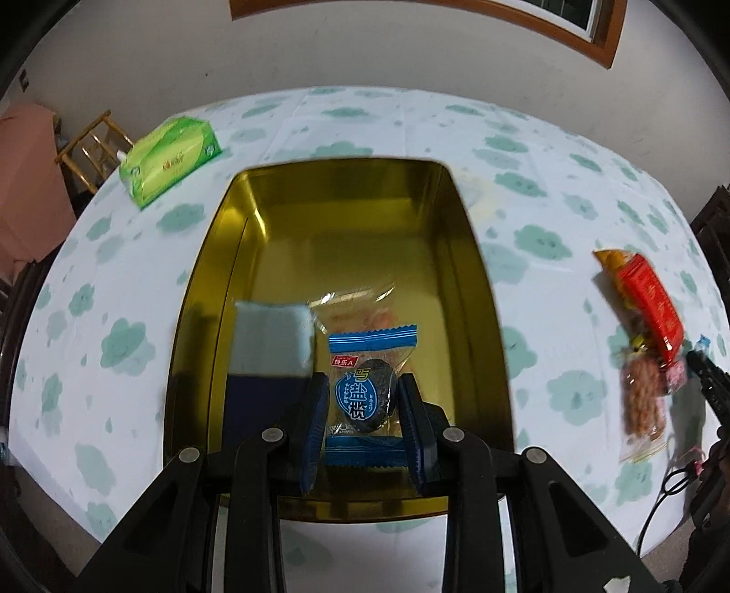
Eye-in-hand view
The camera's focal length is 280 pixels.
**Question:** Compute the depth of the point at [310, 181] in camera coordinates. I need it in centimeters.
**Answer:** 21.6 cm

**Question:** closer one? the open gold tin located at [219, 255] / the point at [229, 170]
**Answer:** The open gold tin located at [219, 255]

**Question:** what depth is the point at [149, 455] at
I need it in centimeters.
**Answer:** 14.2 cm

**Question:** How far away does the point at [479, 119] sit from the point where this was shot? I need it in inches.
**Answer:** 13.7 in

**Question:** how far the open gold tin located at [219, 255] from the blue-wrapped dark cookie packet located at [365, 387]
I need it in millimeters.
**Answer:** 145 mm

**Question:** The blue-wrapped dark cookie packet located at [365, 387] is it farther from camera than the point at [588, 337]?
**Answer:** No

